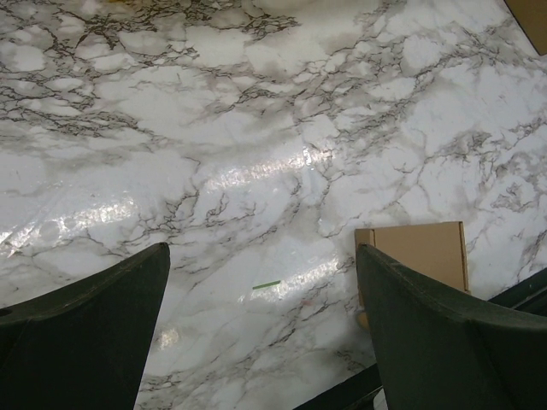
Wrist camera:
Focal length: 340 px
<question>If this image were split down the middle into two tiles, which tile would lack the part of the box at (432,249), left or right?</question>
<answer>Left</answer>
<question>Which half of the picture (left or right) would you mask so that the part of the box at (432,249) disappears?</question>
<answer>Right</answer>
